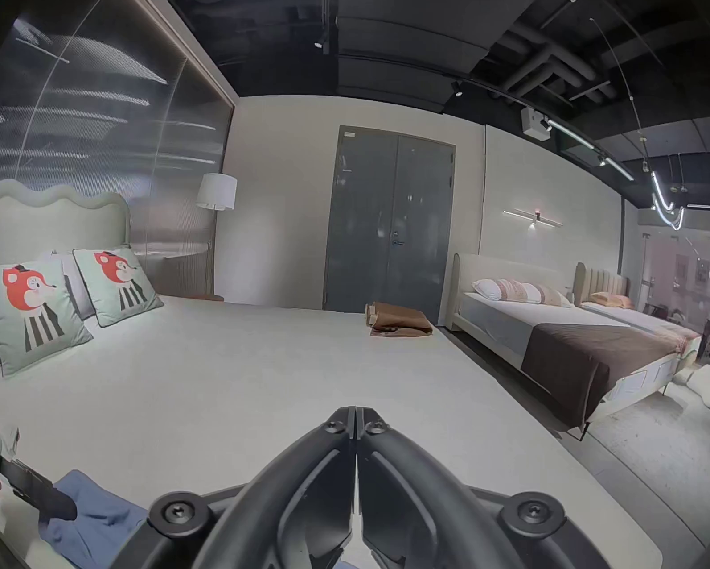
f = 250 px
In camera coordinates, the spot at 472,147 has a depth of 282.8 cm.
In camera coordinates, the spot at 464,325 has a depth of 262.7 cm.
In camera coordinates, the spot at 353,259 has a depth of 296.1 cm.
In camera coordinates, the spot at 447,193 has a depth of 291.4 cm.
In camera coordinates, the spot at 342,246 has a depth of 293.1 cm.
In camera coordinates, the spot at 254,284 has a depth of 288.6 cm.
